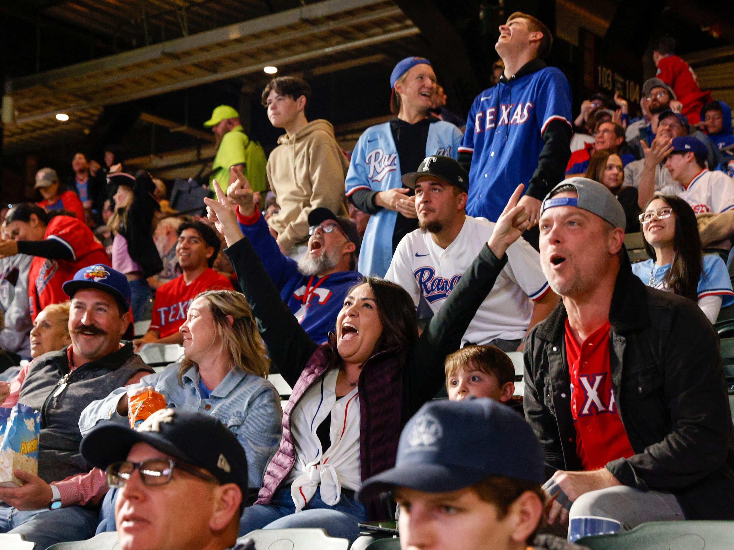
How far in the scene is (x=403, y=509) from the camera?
1462mm

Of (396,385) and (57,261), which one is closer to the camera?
(396,385)

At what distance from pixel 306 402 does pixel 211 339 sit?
1.93 feet

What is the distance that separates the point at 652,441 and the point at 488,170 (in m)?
2.24

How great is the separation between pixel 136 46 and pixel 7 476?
11.5 metres

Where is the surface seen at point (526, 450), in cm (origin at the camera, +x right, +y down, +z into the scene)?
(27, 29, 144)

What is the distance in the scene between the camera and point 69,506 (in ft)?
10.2

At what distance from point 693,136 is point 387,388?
4674 millimetres

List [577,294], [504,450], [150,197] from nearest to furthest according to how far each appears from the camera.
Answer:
[504,450], [577,294], [150,197]

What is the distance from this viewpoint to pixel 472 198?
436cm

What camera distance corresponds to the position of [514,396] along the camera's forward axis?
3.26 metres

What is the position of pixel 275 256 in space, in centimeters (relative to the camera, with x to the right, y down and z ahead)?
(-49, -10, 460)

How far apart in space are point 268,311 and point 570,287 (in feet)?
4.05

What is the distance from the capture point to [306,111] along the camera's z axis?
13.5 meters

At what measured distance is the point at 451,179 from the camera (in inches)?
148

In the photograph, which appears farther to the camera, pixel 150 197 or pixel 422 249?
pixel 150 197

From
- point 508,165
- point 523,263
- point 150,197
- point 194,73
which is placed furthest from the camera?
point 194,73

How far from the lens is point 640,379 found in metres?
2.32

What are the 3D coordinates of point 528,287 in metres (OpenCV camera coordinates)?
(0.67, 0.05, 3.56)

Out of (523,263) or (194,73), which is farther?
(194,73)

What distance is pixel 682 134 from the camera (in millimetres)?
6654

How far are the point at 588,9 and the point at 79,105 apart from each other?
26.4ft

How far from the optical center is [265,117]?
14278 millimetres
